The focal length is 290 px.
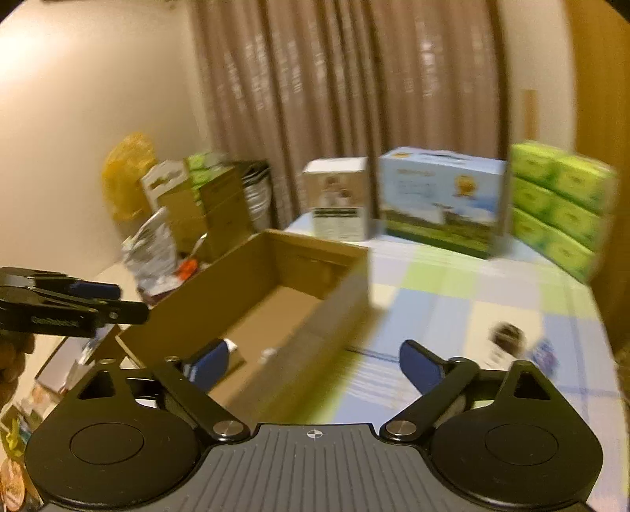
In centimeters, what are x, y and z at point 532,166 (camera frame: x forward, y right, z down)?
(50.3, 49.7, -24.1)

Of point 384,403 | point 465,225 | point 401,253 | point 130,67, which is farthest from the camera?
point 130,67

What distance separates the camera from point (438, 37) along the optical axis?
0.967 meters

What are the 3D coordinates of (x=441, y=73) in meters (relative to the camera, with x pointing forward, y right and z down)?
(1.081, 0.608, -0.951)

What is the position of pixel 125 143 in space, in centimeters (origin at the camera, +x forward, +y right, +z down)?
(127.7, -104.8, -71.2)

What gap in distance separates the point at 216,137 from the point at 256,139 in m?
0.323

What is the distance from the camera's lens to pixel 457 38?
3.153ft

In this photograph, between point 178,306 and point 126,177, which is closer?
point 178,306

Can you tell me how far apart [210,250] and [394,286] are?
0.964 m

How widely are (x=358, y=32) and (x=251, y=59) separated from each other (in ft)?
2.153

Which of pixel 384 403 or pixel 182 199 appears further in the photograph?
pixel 182 199

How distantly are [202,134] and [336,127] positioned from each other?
39.68 inches

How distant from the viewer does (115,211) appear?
1.352 meters

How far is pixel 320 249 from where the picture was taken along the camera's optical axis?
49.7 centimetres

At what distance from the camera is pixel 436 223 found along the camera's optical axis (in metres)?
0.627

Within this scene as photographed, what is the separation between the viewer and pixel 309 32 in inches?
47.07

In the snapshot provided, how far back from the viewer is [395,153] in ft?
2.102

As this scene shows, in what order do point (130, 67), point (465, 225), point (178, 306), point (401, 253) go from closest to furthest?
point (178, 306) < point (465, 225) < point (401, 253) < point (130, 67)

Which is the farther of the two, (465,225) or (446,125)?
(446,125)

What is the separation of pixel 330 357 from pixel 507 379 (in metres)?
0.354

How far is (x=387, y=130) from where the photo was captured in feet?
4.531

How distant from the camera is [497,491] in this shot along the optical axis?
3.3cm

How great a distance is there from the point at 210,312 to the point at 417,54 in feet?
4.713
